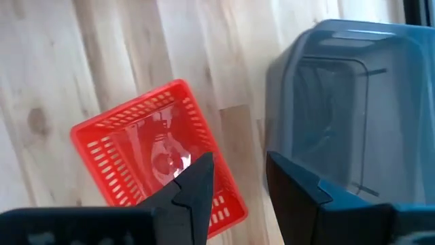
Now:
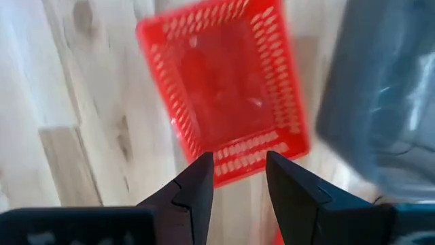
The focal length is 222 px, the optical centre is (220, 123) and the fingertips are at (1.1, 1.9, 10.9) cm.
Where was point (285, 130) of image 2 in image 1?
[225, 194]
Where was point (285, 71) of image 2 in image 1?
[208, 141]
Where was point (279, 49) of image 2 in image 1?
[199, 124]
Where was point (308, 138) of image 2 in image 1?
[242, 202]
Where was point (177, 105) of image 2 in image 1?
[119, 187]
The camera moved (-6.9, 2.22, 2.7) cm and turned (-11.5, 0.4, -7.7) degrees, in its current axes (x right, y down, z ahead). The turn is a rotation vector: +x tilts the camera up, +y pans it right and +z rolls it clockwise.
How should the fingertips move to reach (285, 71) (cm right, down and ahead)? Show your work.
Match in image 1: (208, 141)
Lens distortion: small
Without the rotation = (208, 141) rotated by (11.5, -0.4, 7.7) degrees = (207, 95)
Disparity in x = 207 - 285 = -78 px
Pixels from centre = 207 - 220 = -13 px
Depth = (focal length * move right - pixels from centre * move ahead) / disparity = (222 * (-6.9) - (-13) * 2.7) / (-78) = (-1531.8 - (-35.1)) / (-78) = -1496.7 / (-78) = 19.2 cm
Right of the camera = (x - centre x) * depth / focal length = (285 - 220) * 19.2 / 222 = 5.6 cm
Down from the camera = (y - centre y) * depth / focal length = (71 - 123) * 19.2 / 222 = -4.5 cm
Offset = (right, down, depth) - fingertips = (5.6, -4.5, 19.2) - (1.1, 1.9, 10.9) = (4.5, -6.4, 8.3) cm
Would closing now pinch that exact spot? no
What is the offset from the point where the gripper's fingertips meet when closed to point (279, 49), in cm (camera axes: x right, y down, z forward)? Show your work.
Match in image 1: (199, 124)
Lens distortion: small
Without the rotation = (199, 124) rotated by (11.5, -0.4, 7.7) degrees = (200, 76)
Disparity in x = 200 - 279 = -79 px
Pixels from centre = 200 - 220 = -20 px
Depth = (focal length * move right - pixels from centre * move ahead) / disparity = (222 * (-6.9) - (-20) * 2.7) / (-79) = (-1531.8 - (-54)) / (-79) = -1477.8 / (-79) = 18.7 cm
Right of the camera = (x - centre x) * depth / focal length = (279 - 220) * 18.7 / 222 = 5.0 cm
Down from the camera = (y - centre y) * depth / focal length = (49 - 123) * 18.7 / 222 = -6.2 cm
Offset = (right, down, depth) - fingertips = (5.0, -6.2, 18.7) - (1.1, 1.9, 10.9) = (3.9, -8.1, 7.8) cm
Would closing now pinch that exact spot? no
